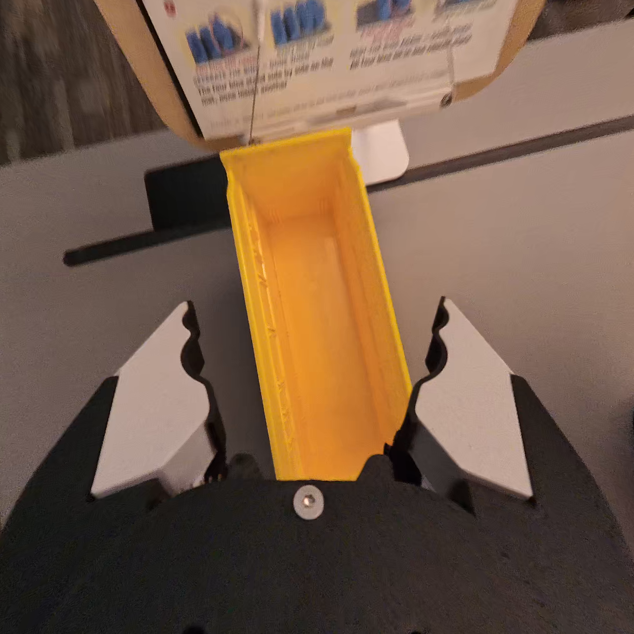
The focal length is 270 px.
In this image, the depth of pixel (x=623, y=261) is roughly 37.4 cm.
Out of pixel (x=536, y=351) and pixel (x=7, y=52), the one further from the camera is pixel (x=7, y=52).
Pixel (x=107, y=558) appears at a camera distance of 4.4 cm.
A straight line from pixel (x=7, y=52) to pixel (x=548, y=376) would be 244.5 cm long.
The estimated depth of pixel (x=543, y=150) from the camera is 39.6 cm.
The camera is separated from pixel (x=220, y=424) by 7.8 cm.
Pixel (x=536, y=351) and pixel (x=220, y=424) sit about 43.5 cm from each other.
